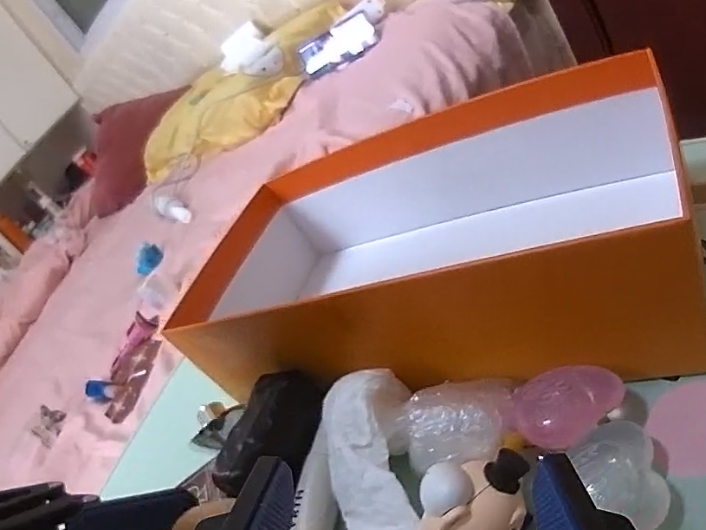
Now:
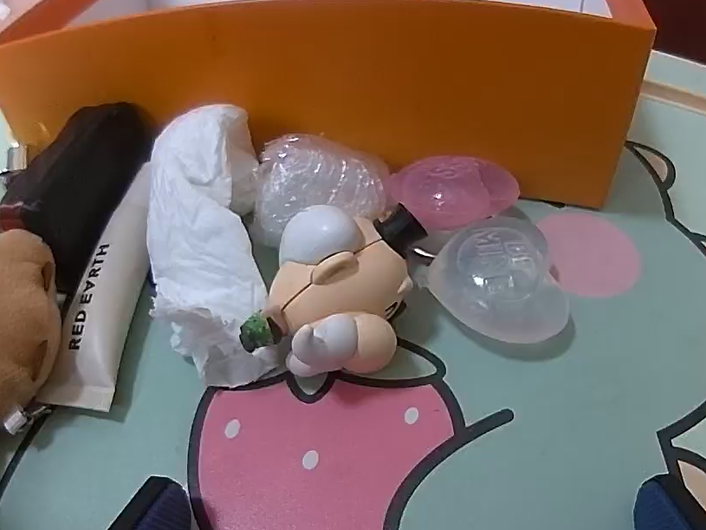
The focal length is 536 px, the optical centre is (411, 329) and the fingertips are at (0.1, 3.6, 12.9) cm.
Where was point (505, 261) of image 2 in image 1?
[603, 476]
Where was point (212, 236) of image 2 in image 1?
[376, 490]
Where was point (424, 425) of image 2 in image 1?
out of view
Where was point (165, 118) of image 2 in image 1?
[328, 380]
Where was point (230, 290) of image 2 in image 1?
[398, 527]
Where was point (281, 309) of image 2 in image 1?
out of view
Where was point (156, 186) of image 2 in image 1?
[330, 449]
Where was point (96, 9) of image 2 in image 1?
[254, 257]
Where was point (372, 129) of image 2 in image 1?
[493, 357]
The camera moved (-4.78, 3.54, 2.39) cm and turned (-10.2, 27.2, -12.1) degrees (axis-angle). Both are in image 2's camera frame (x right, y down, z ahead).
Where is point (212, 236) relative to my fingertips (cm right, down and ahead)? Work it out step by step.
Match in image 1: (376, 490)
Lens distortion: small
With the camera's turn undone = (376, 490) rotated by (10.2, -27.2, 12.1) degrees = (69, 366)
Shift in x = 69 - 212 = -143 px
Pixels from centre = 69 - 411 = -342 px
Depth = (focal length × move right - pixels from centre × move ahead) / shift = (536 × (-4.78) - (-342) × 2.39) / (-143) = (-2562.08 - (-817.38)) / (-143) = -1744.7 / (-143) = 12.2 cm
Right of the camera ≈ -4.8 cm
Down from the camera ≈ -2.2 cm
Offset = (right, down, depth) - fingertips = (-4.8, -2.2, 12.2) - (0.1, 3.6, 12.9) = (-4.9, -5.8, -0.7) cm
Between the fingers? no
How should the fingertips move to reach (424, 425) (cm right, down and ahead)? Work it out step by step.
Match in image 1: out of view, so can't triangulate
Estimated depth ≈ 12.7 cm
Right of the camera = (x - centre x) × depth / focal length = (424 - 411) × 12.7 / 536 = 0.3 cm
Down from the camera = (y - centre y) × depth / focal length = (425 - 329) × 12.7 / 536 = 2.3 cm
Offset = (right, down, depth) - fingertips = (0.3, 2.3, 12.7) - (0.1, 3.6, 12.9) = (0.2, -1.3, -0.2) cm
Between the fingers? maybe
